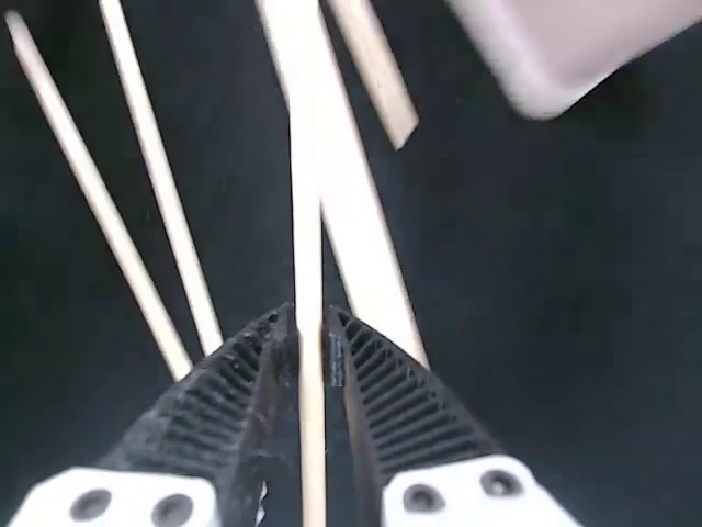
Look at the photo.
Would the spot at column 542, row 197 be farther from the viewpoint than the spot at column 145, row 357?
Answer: yes
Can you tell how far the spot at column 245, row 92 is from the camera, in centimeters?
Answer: approximately 20.2 centimetres
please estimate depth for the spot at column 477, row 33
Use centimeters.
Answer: approximately 21.1 centimetres
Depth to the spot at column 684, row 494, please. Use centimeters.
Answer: approximately 22.4 centimetres
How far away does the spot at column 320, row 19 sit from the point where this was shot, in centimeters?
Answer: approximately 20.9 centimetres
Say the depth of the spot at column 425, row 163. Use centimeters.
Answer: approximately 21.4 centimetres
